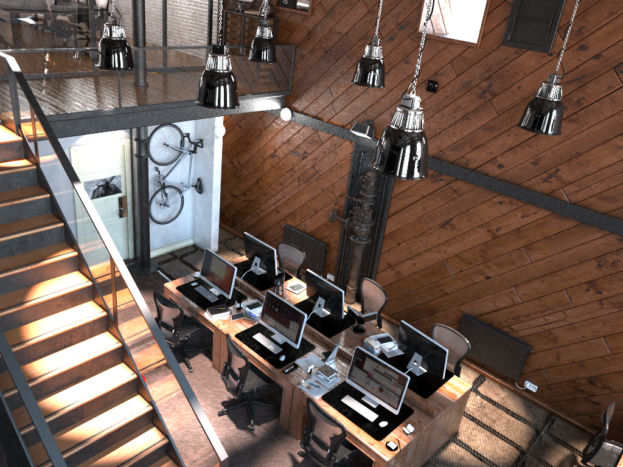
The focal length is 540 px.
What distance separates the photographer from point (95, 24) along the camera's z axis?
8155mm

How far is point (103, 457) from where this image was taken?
16.1ft

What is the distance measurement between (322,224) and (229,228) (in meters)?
2.58

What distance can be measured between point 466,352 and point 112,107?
216 inches

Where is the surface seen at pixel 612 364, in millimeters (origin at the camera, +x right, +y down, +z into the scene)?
(3761, 1636, 6732)

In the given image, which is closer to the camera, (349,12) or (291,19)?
(349,12)

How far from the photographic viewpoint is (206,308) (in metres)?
7.34

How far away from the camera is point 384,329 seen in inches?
344

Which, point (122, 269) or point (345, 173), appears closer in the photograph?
point (122, 269)

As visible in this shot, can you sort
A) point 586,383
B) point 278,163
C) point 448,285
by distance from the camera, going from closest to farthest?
point 586,383 → point 448,285 → point 278,163

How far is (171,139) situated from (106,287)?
465 centimetres

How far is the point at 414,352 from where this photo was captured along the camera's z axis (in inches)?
263

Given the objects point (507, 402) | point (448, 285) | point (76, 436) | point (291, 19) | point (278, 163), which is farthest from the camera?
point (278, 163)

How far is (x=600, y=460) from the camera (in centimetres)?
614

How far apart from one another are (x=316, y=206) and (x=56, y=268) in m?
4.92

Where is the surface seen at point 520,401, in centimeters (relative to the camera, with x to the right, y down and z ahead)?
(293, 236, 756)

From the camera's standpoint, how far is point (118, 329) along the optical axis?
5327 mm

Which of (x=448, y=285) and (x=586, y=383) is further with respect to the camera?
(x=448, y=285)

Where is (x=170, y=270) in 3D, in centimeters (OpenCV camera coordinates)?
(-252, 66, 963)

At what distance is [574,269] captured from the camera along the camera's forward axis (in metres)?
6.75

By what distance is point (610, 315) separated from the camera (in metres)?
6.60

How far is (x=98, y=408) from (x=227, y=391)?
222cm

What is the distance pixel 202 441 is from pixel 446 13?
6.42m
